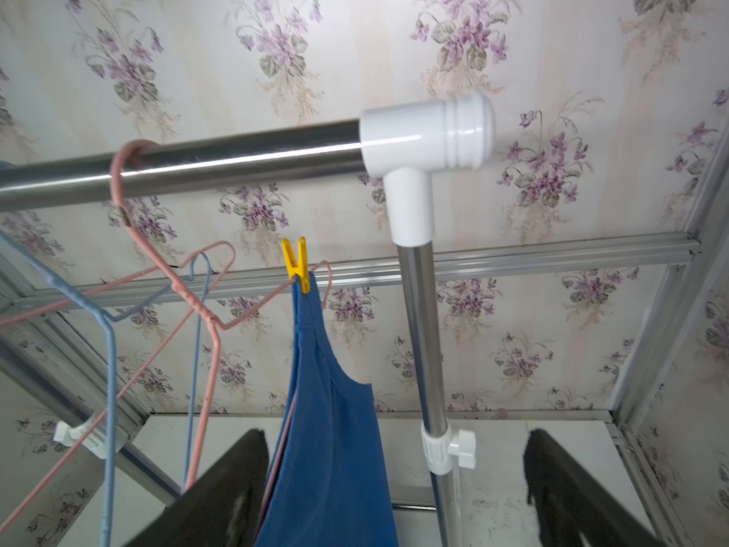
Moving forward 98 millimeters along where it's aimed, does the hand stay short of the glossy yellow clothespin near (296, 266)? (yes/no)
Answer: Yes
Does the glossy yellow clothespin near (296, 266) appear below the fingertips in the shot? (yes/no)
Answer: No
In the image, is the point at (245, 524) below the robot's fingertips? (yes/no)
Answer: Yes
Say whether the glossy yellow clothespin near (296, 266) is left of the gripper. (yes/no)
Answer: Yes
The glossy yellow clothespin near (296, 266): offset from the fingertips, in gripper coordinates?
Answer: 106 millimeters to the left; 56 millimeters down; 235 millimeters forward
